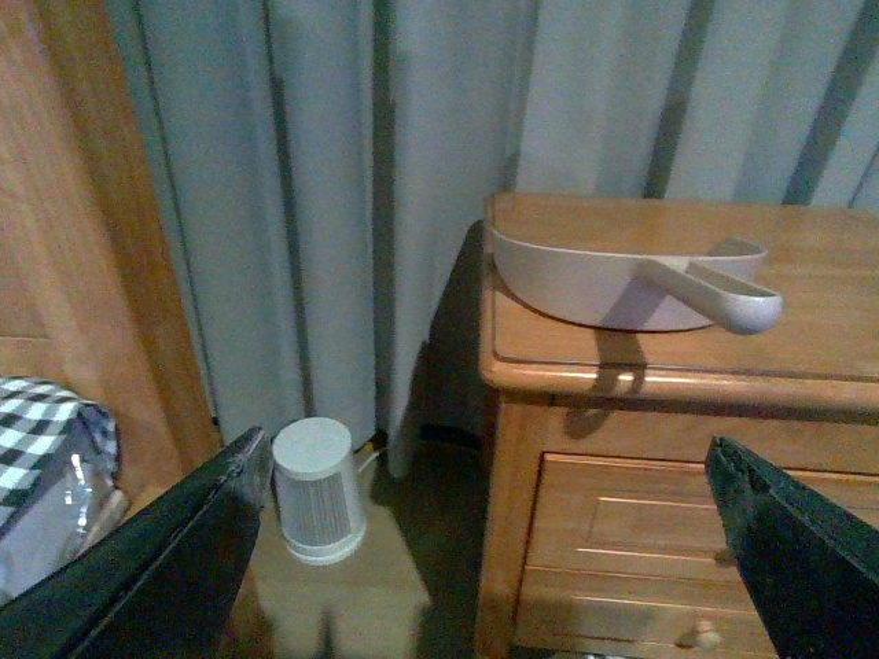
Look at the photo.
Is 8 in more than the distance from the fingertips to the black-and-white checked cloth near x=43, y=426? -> No
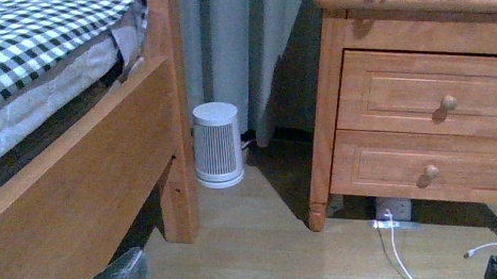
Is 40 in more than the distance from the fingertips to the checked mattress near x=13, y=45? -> Yes
